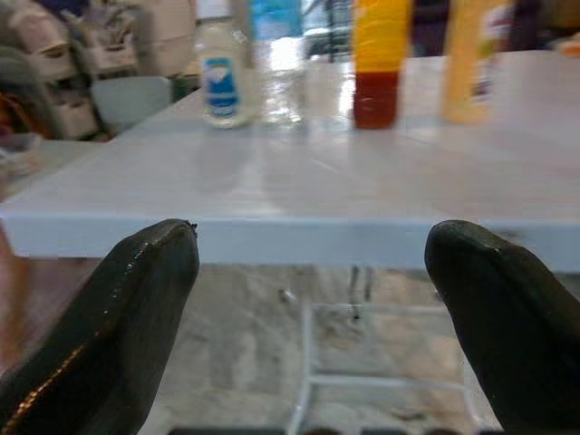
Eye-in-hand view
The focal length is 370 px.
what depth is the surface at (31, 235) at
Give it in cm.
Approx. 28 cm.

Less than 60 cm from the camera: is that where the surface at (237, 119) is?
Yes.

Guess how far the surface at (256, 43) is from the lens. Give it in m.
Approx. 0.40 m.

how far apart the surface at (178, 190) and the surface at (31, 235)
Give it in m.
Approx. 0.12 m.

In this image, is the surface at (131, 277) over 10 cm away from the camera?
No.

